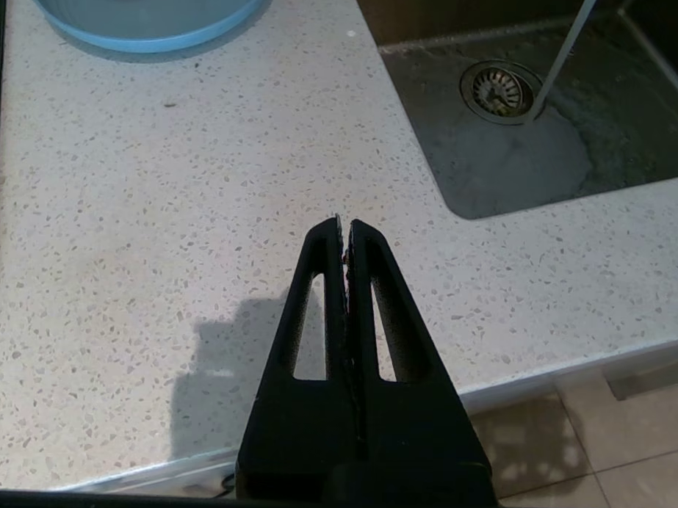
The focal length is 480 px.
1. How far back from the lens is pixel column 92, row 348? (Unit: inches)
Roughly 10.1 inches
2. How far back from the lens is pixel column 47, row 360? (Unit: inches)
Roughly 9.9 inches
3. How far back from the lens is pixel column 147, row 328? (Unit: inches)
Roughly 10.4 inches
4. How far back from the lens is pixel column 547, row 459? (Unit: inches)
Roughly 45.1 inches
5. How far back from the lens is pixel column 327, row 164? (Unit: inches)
Roughly 12.9 inches
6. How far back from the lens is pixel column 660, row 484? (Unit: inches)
Roughly 44.8 inches
